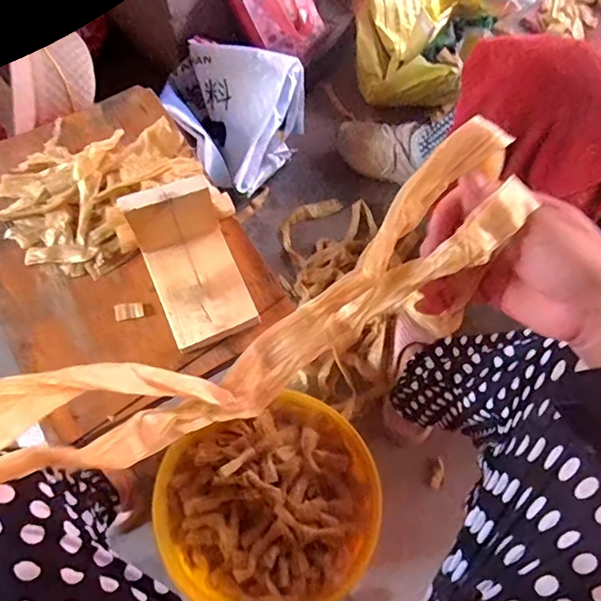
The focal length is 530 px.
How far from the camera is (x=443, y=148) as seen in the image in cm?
29.0

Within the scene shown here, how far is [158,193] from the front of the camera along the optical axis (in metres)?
0.444

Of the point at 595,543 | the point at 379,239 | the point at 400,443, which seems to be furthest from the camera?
the point at 400,443

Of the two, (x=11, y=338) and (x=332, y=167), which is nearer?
(x=11, y=338)

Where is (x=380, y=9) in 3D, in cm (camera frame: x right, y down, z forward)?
(16.5, -59.8, 108.3)

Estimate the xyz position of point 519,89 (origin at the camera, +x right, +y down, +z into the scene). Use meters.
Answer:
(0.284, -0.272, 0.682)

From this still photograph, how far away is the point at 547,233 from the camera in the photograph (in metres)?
0.290

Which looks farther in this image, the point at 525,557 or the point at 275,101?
the point at 275,101

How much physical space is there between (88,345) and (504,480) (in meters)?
0.388

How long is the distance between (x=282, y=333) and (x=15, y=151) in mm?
447

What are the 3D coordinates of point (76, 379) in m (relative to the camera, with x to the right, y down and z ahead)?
(-0.106, 0.038, 0.249)

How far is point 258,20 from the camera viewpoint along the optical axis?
100.0 centimetres

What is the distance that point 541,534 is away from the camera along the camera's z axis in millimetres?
427

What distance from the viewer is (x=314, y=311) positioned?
30.3cm

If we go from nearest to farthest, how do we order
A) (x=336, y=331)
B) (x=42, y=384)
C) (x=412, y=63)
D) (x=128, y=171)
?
(x=42, y=384), (x=336, y=331), (x=128, y=171), (x=412, y=63)

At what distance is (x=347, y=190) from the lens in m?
1.090

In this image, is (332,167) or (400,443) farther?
(332,167)

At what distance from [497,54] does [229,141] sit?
502mm

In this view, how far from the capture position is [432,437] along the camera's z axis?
0.860 m

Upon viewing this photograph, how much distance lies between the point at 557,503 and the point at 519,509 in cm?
3.1

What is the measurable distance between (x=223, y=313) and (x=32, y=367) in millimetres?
169

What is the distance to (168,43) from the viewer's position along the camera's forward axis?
0.994 metres

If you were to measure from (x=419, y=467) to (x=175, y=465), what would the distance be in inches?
16.39
